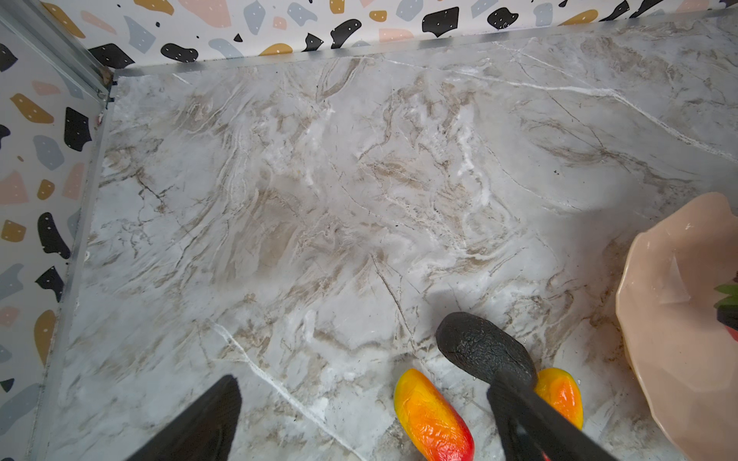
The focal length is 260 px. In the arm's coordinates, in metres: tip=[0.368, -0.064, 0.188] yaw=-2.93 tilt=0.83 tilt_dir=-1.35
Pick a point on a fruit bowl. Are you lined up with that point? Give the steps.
Fruit bowl: pixel (672, 362)
Where the gripper would land if it went straight down: (364, 361)
Error right in the picture ≈ 0.306 m
Error up in the picture ≈ 0.000 m
Picture right, in the arm's axes = (cos(yaw), sin(yaw)) = (cos(-2.93), sin(-2.93)) = (-0.978, -0.210)
Picture up, in the arm's axes = (-sin(yaw), cos(yaw)) = (0.210, -0.978)
Move = error right × picture right + error up × picture up = 0.306 × (-0.978, -0.210) + 0.000 × (0.210, -0.978) = (-0.299, -0.064) m
New position = tip + move = (0.368, -0.064) + (-0.299, -0.064) = (0.069, -0.128) m
Length of the move = √((-0.299)² + (-0.064)²) = 0.306 m
Lined up (within 0.02 m)? 0.306 ≥ 0.02, so no
